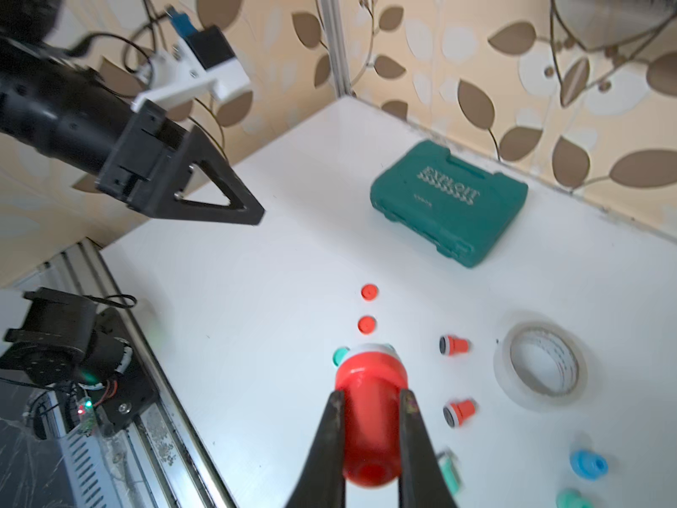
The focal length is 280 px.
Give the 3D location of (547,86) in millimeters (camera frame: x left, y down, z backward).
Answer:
(-383, -286, -471)

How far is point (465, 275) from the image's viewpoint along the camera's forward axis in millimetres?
459

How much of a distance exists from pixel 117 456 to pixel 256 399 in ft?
0.602

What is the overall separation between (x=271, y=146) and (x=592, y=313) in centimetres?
75.5

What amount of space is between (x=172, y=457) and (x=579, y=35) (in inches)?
32.54

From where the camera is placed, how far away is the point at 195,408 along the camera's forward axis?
0.432m

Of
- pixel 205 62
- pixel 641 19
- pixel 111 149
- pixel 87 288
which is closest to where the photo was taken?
pixel 111 149

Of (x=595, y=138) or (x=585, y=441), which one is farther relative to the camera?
(x=595, y=138)

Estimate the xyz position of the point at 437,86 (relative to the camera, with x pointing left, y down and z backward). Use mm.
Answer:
(-237, -371, -644)

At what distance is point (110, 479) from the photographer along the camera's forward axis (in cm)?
40.6

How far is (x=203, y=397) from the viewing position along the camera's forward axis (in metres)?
0.438

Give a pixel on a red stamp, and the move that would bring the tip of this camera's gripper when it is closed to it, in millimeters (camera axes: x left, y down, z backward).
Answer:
(372,422), offset (2, -3, 11)

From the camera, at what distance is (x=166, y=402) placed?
44.6cm

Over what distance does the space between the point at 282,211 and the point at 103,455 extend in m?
0.434

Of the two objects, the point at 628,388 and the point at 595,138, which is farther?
the point at 595,138

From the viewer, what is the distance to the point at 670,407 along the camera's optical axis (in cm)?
30.9

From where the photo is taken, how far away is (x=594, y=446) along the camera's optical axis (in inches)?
12.12

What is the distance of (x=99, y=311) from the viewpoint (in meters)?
0.559
